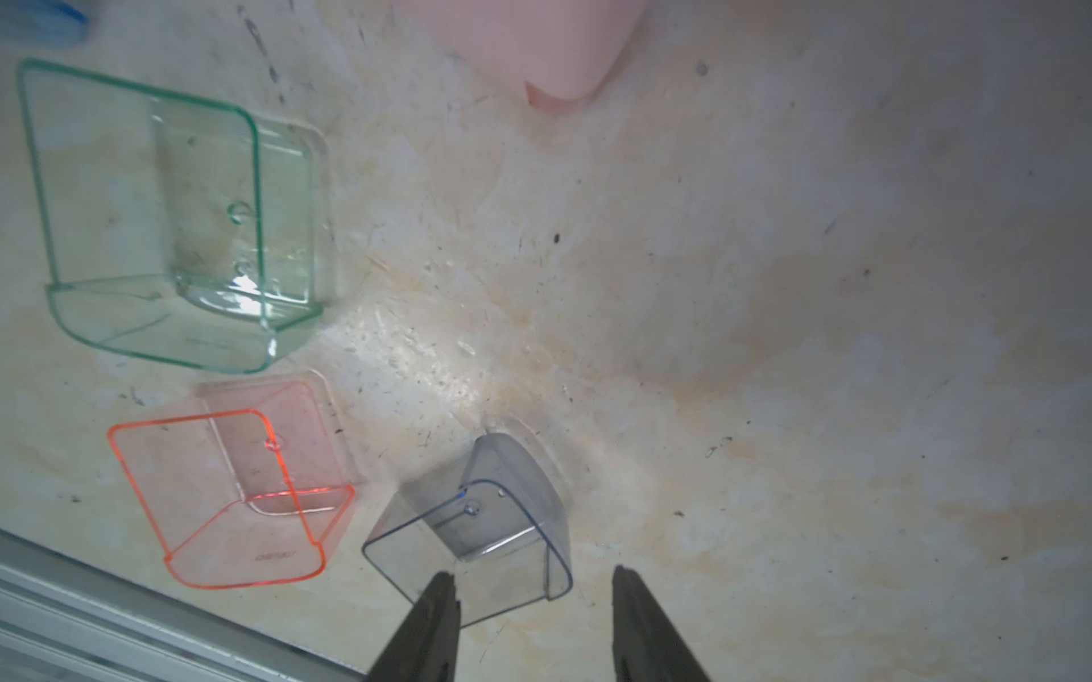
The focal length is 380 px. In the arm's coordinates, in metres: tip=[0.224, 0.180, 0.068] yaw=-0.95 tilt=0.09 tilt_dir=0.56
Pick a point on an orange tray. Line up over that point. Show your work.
Orange tray: at (236, 496)
Spot straight below the gripper: (540, 445)
Offset right in the image ~ -0.124 m
Offset up in the image ~ -0.023 m
Image right, in the arm's axes = (cos(yaw), sin(yaw)) = (cos(-0.95), sin(-0.95)) = (0.582, -0.813)
Image up, in the arm's axes = (-sin(yaw), cos(yaw)) = (0.813, 0.582)
Move = offset right * image right + offset up * image up = -0.124 * (0.582, -0.813) + (-0.023) * (0.813, 0.582) = (-0.091, 0.087) m
Goal = tip + move = (0.224, 0.180) + (-0.091, 0.087) = (0.133, 0.267) m
Distance to move = sqrt((-0.091)**2 + 0.087**2) = 0.126 m
Already lined up (within 0.02 m)? 0.126 >= 0.02, so no
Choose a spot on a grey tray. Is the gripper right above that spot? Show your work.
Grey tray: at (472, 532)
Spot straight below the gripper: (540, 445)
Offset right in the image ~ -0.028 m
Offset up in the image ~ -0.041 m
Image right, in the arm's axes = (cos(yaw), sin(yaw)) = (cos(-0.95), sin(-0.95)) = (0.582, -0.813)
Image up, in the arm's axes = (-sin(yaw), cos(yaw)) = (0.813, 0.582)
Move = offset right * image right + offset up * image up = -0.028 * (0.582, -0.813) + (-0.041) * (0.813, 0.582) = (-0.050, -0.001) m
Goal = tip + move = (0.224, 0.180) + (-0.050, -0.001) = (0.174, 0.179) m
Distance to move = sqrt((-0.050)**2 + (-0.001)**2) = 0.050 m
Lined up (within 0.02 m)? 0.050 >= 0.02, so no
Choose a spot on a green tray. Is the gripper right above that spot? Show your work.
Green tray: at (171, 206)
Spot straight below the gripper: (540, 445)
Offset right in the image ~ -0.112 m
Offset up in the image ~ 0.080 m
Image right, in the arm's axes = (cos(yaw), sin(yaw)) = (cos(-0.95), sin(-0.95)) = (0.582, -0.813)
Image up, in the arm's axes = (-sin(yaw), cos(yaw)) = (0.813, 0.582)
Move = offset right * image right + offset up * image up = -0.112 * (0.582, -0.813) + 0.080 * (0.813, 0.582) = (0.000, 0.138) m
Goal = tip + move = (0.224, 0.180) + (0.000, 0.138) = (0.224, 0.318) m
Distance to move = sqrt(0.000**2 + 0.138**2) = 0.138 m
Lined up (within 0.02 m)? 0.138 >= 0.02, so no
